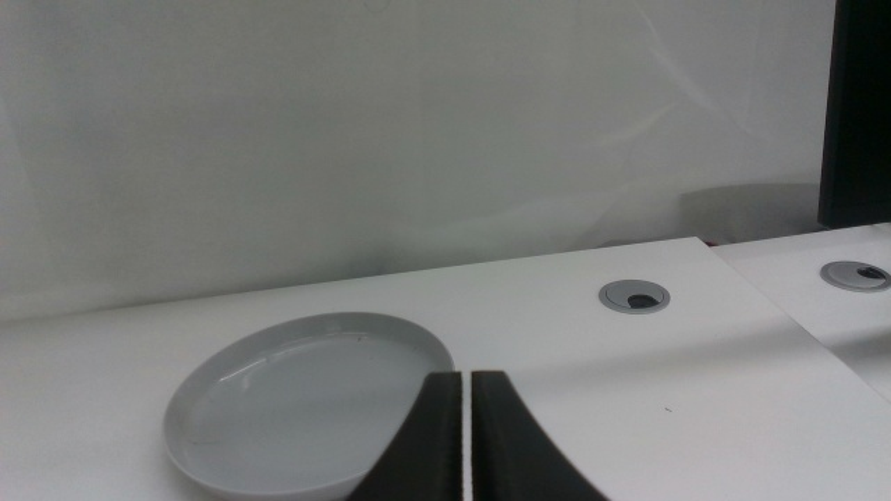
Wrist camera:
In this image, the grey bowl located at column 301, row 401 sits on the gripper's left.
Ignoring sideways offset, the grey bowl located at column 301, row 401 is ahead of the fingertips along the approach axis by 27 cm.
